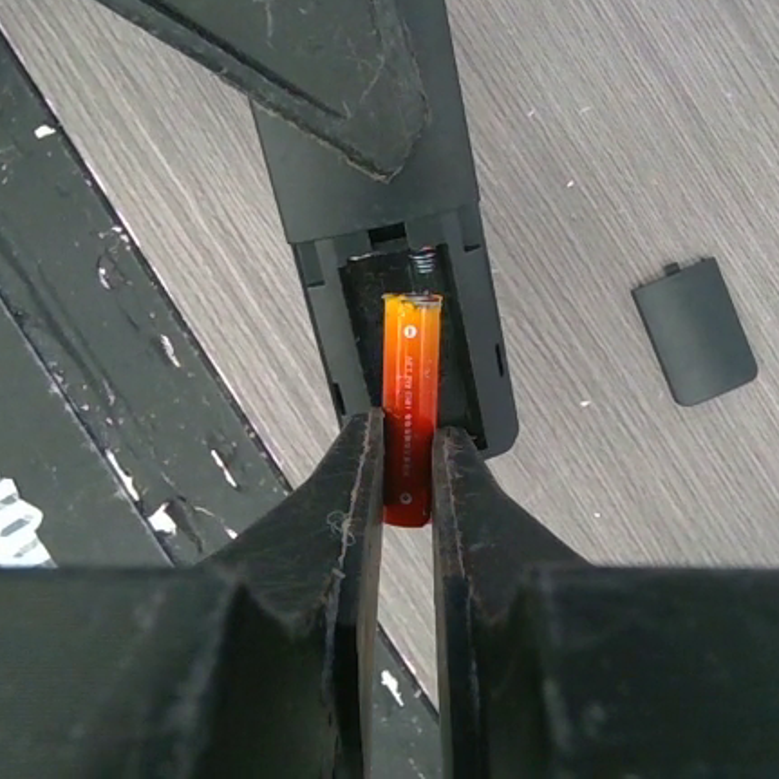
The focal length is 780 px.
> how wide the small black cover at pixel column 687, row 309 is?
3.7 cm.
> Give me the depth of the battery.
13.8 cm.
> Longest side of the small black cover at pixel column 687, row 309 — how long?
5.9 cm.
